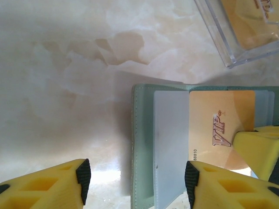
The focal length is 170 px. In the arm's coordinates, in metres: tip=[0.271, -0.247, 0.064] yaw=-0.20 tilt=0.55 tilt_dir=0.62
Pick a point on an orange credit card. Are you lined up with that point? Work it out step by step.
Orange credit card: pixel (218, 126)
Going straight down, the gripper lands at: (113, 143)
Offset right in the picture: about 0.089 m
Offset up in the picture: about 0.012 m
Picture right, in the arm's axes = (cos(yaw), sin(yaw)) = (cos(-0.20), sin(-0.20)) = (0.980, -0.199)
Picture up, in the arm's axes = (-sin(yaw), cos(yaw)) = (0.199, 0.980)
Move = offset right * picture right + offset up * picture up = 0.089 * (0.980, -0.199) + 0.012 * (0.199, 0.980) = (0.090, -0.006) m
Target = tip + move = (0.271, -0.247) + (0.090, -0.006) = (0.361, -0.253) m
Length of the move = sqrt(0.090^2 + (-0.006)^2) = 0.090 m
Lined up (within 0.02 m)? 0.090 >= 0.02, so no
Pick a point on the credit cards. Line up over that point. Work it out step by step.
Credit cards: pixel (253, 22)
Going straight down, the gripper lands at: (113, 143)
Offset right in the picture: about 0.119 m
Offset up in the picture: about 0.106 m
Picture right, in the arm's axes = (cos(yaw), sin(yaw)) = (cos(-0.20), sin(-0.20)) = (0.980, -0.199)
Picture up, in the arm's axes = (-sin(yaw), cos(yaw)) = (0.199, 0.980)
Move = offset right * picture right + offset up * picture up = 0.119 * (0.980, -0.199) + 0.106 * (0.199, 0.980) = (0.138, 0.080) m
Target = tip + move = (0.271, -0.247) + (0.138, 0.080) = (0.409, -0.167) m
Length of the move = sqrt(0.138^2 + 0.080^2) = 0.160 m
Lined up to begin with (within 0.02 m)? 0.160 >= 0.02, so no
